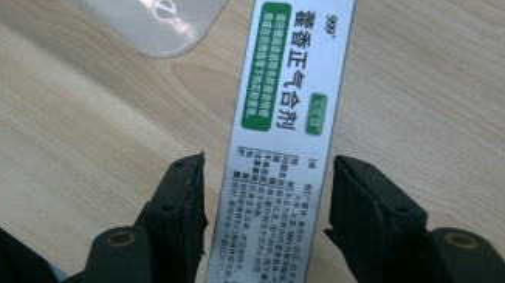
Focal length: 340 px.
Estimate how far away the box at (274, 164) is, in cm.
9.5
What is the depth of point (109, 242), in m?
0.068
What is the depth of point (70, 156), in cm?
19.4
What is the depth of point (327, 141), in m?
0.093
